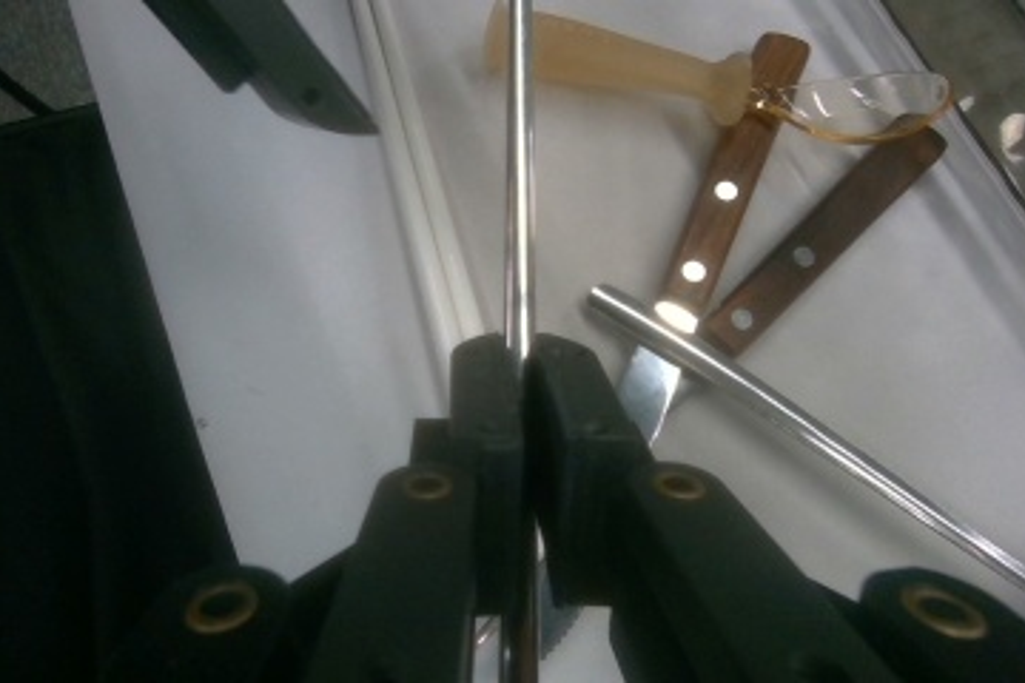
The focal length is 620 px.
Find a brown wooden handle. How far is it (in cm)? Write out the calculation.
Pixel: (892, 163)
Edge pixels: (805, 220), (839, 254)
Span in the image = sqrt((839 - 805)^2 + (254 - 220)^2) = 48 px
True span ≈ 1.3 cm
Distance = focal length * true span / span in the image = 620 * 1.3 / 48 = 16.8 cm
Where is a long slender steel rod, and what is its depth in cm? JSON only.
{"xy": [661, 340], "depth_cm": 16.4}
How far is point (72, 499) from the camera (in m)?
0.207
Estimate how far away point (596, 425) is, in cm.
7.6
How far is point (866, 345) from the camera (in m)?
0.175
